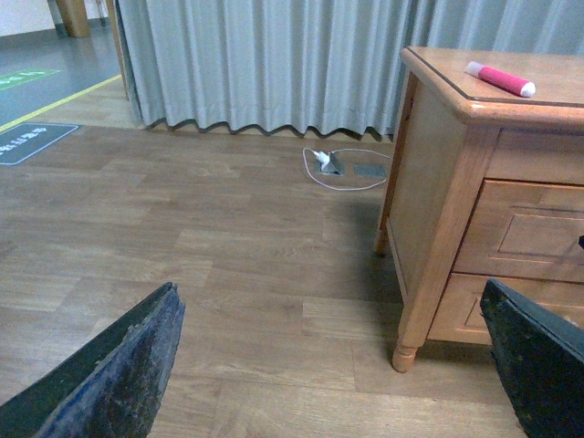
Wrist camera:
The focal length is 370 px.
Give the horizontal offset in the image from the fingertips to the pink marker near (522, 87). (in inches) Positive means right.
Answer:
+9.5
Please tell me the depth of the pink marker near (522, 87) as seen from the camera. (in inches)
Answer:
15.5
